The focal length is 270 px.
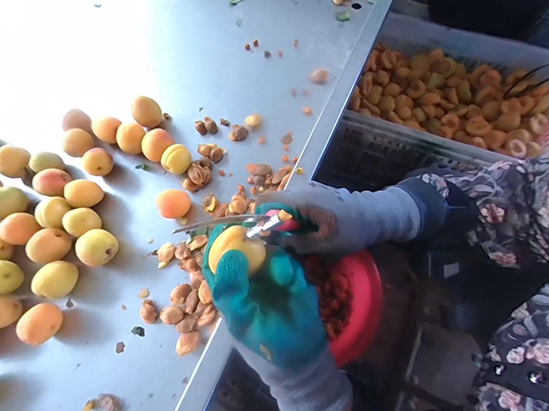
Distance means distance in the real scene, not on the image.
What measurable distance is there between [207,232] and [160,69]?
33.0cm

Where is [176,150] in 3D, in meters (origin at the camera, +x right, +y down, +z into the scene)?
(-0.143, -0.080, 0.394)

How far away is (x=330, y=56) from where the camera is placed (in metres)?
0.495

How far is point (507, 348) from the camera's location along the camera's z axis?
0.808 ft

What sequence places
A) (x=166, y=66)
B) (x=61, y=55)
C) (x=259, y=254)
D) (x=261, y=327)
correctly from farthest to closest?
1. (x=61, y=55)
2. (x=166, y=66)
3. (x=259, y=254)
4. (x=261, y=327)

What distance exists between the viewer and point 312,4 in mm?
537

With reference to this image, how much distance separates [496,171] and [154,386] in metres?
0.450

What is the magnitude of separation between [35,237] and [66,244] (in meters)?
0.034

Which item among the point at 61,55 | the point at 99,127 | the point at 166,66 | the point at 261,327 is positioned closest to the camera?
the point at 261,327

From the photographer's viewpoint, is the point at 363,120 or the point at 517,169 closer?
the point at 517,169

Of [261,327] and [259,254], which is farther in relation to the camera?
[259,254]

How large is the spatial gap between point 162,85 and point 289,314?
455mm

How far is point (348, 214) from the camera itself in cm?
24.0

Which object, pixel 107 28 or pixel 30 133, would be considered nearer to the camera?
pixel 30 133

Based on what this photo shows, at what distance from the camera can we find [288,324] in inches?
8.38

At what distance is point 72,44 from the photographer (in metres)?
0.557

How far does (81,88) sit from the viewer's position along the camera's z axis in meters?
0.532

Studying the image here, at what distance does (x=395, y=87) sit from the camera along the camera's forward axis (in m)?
0.705

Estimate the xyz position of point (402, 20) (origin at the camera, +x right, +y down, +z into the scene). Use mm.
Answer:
(332, -482, 706)

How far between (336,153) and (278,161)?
38.7cm

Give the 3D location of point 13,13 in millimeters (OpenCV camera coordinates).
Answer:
(-556, -410, 579)

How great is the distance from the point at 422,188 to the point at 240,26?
0.451 metres

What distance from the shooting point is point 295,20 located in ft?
1.694
